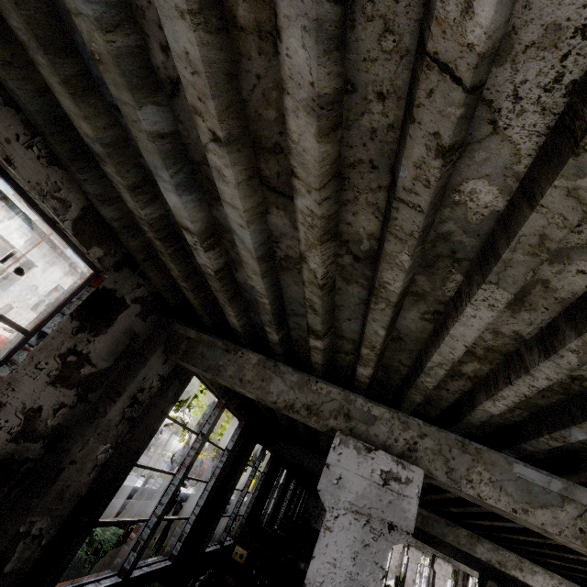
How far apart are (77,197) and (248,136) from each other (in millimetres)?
1864

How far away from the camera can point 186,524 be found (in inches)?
269

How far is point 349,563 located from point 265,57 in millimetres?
3385

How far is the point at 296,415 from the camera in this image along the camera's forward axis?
127 inches

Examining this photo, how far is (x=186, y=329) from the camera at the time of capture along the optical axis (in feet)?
12.2

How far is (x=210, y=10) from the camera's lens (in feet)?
3.84

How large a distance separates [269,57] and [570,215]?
137 centimetres

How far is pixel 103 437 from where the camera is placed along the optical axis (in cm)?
327

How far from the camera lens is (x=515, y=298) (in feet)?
5.55

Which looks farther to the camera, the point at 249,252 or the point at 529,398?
the point at 529,398

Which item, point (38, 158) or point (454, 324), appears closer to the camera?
point (454, 324)

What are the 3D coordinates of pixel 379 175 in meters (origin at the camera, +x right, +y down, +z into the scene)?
(0.43, -0.59, 1.47)

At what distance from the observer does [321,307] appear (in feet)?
7.73

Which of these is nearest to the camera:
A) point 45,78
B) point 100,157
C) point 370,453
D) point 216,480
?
point 45,78

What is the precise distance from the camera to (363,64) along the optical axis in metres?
1.15

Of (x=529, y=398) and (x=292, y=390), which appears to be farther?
(x=292, y=390)

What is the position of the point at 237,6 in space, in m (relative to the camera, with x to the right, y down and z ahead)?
(-0.23, -1.16, 1.18)

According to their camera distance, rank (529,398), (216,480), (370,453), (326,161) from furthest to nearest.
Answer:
(216,480)
(370,453)
(529,398)
(326,161)

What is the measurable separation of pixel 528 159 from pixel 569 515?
3.01m

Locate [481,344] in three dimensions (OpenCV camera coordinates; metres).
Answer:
(1.36, 0.37, 2.12)

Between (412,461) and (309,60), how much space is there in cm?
318

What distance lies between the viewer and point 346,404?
307 cm

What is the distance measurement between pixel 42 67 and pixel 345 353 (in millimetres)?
3167
